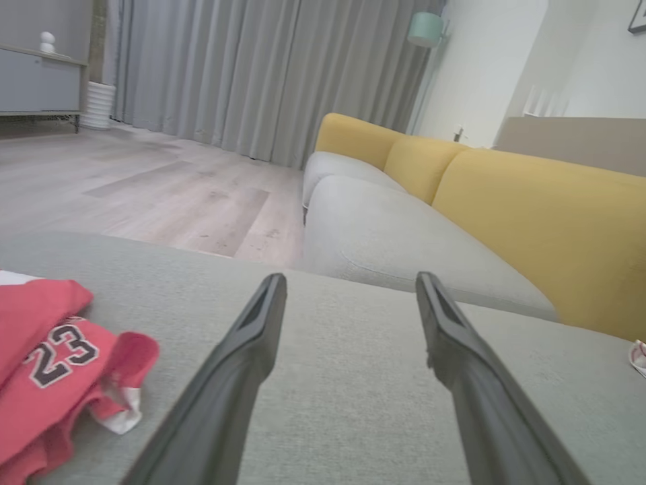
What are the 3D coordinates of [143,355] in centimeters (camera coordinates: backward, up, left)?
(-20.7, -7.0, 11.1)

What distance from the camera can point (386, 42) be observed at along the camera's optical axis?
3.280 meters

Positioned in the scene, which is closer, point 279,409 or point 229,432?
point 229,432

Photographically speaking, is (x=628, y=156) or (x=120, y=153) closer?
(x=628, y=156)

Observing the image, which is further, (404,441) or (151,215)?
(151,215)

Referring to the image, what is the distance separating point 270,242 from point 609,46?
1874 millimetres

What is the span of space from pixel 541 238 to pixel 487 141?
1.205 metres

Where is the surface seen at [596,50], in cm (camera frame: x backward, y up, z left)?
(-153.4, 97.4, -137.3)

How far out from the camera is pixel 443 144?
1.803 m

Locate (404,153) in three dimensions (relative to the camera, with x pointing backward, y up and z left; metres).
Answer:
(-2.339, 0.637, -0.581)

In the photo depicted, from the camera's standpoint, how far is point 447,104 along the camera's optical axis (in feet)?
8.469

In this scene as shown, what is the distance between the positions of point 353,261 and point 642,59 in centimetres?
165.9

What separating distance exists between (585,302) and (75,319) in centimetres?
90.6

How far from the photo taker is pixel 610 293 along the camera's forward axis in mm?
656

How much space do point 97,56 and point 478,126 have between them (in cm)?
290.8

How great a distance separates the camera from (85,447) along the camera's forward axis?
0.571 feet

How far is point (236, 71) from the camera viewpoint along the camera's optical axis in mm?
3323

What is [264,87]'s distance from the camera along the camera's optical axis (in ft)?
11.030

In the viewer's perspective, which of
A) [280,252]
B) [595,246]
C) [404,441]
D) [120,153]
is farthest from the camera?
[120,153]

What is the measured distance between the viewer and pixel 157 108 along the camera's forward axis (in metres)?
3.408

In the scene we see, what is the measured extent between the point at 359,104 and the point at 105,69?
239.1 cm

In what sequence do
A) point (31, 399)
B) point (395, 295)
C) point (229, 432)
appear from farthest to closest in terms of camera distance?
point (395, 295) → point (31, 399) → point (229, 432)

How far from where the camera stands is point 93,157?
2.008 meters
